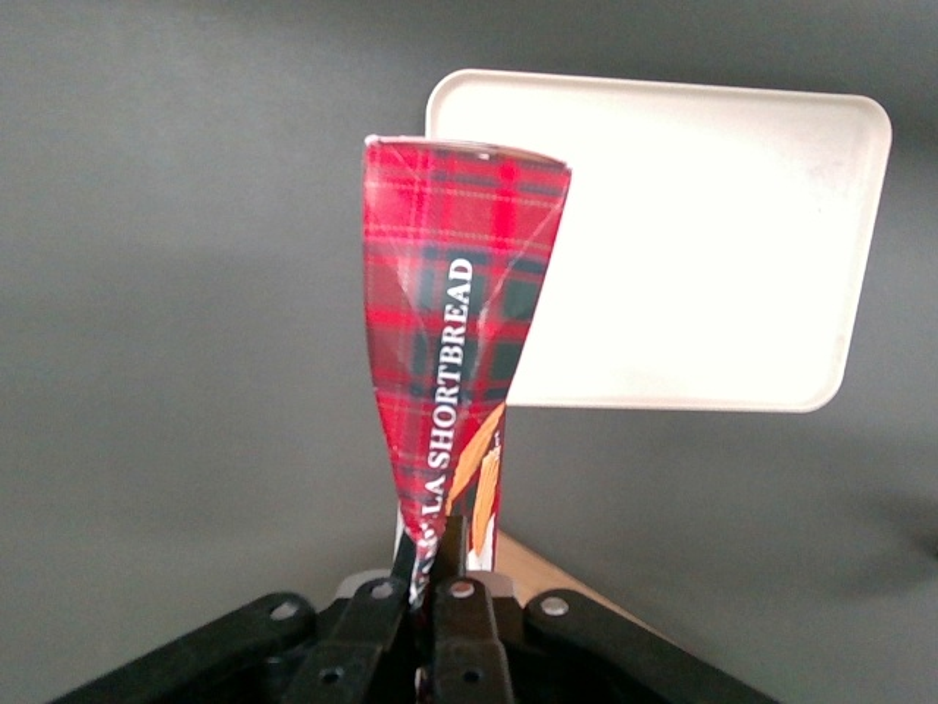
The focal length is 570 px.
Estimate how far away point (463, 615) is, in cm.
10.6
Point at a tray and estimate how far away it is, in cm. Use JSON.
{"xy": [704, 250], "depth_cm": 47.5}
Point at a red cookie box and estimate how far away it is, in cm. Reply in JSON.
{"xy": [462, 324], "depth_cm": 10.6}
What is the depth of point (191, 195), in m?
0.442
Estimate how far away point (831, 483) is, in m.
0.535
